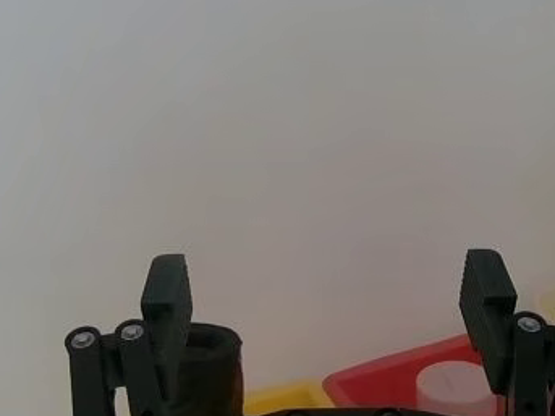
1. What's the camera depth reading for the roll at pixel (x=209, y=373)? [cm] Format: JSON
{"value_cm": 29.4}
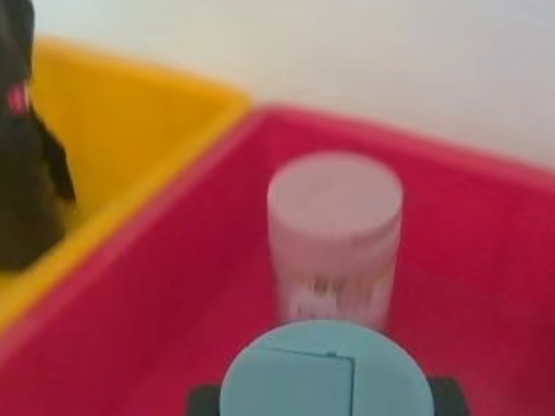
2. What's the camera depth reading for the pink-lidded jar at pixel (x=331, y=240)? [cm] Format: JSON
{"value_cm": 24.2}
